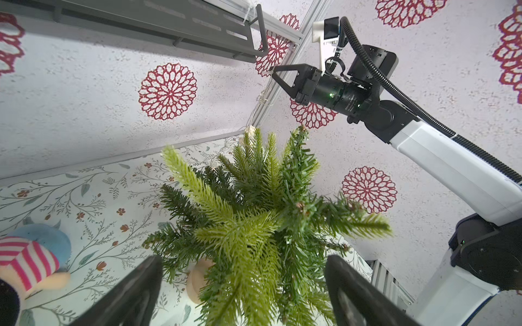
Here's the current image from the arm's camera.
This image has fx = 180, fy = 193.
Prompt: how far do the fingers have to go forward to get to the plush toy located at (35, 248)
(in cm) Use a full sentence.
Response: Looking down the gripper's axis, the fingertips are behind the plush toy located at (35, 248) by 12.5 centimetres.

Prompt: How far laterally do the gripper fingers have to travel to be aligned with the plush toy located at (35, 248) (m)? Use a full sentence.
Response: The lateral move that lines the hand up with the plush toy located at (35, 248) is 0.318 metres left.

